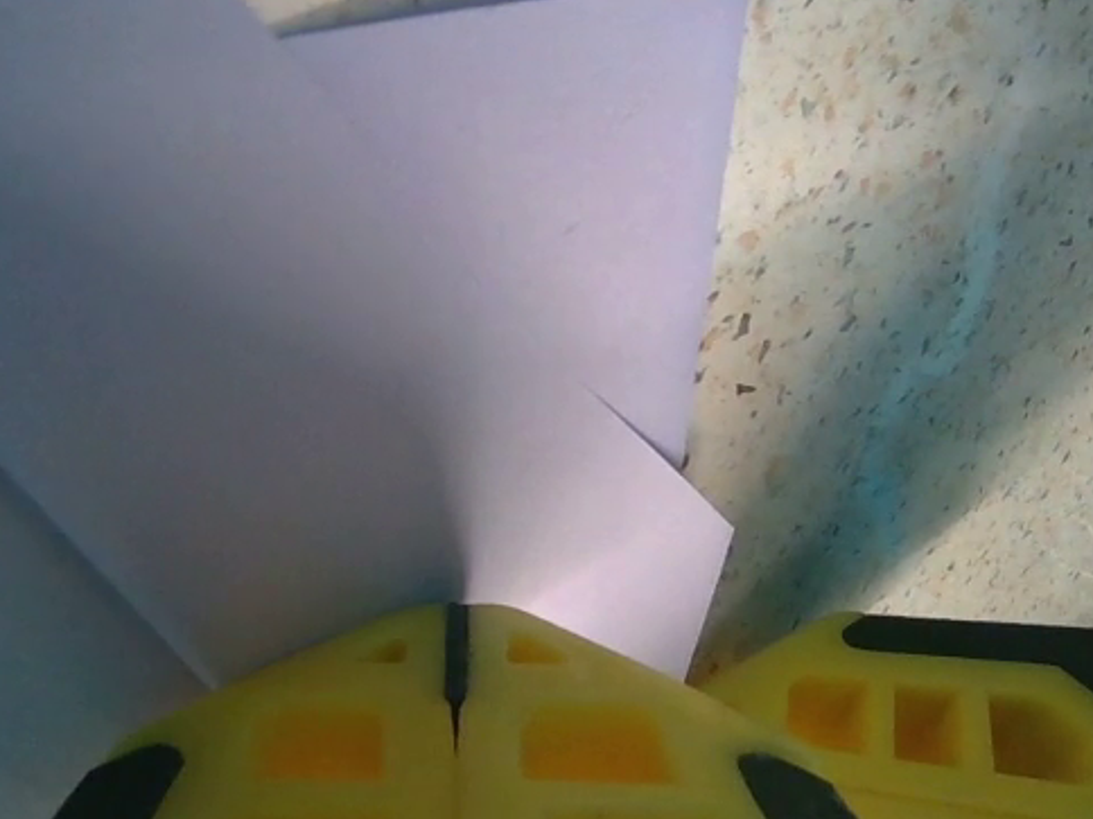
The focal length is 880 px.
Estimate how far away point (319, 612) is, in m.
0.082
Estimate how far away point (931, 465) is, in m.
0.159
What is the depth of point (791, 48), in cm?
8.9
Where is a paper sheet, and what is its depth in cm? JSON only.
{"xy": [202, 314], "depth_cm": 6.3}
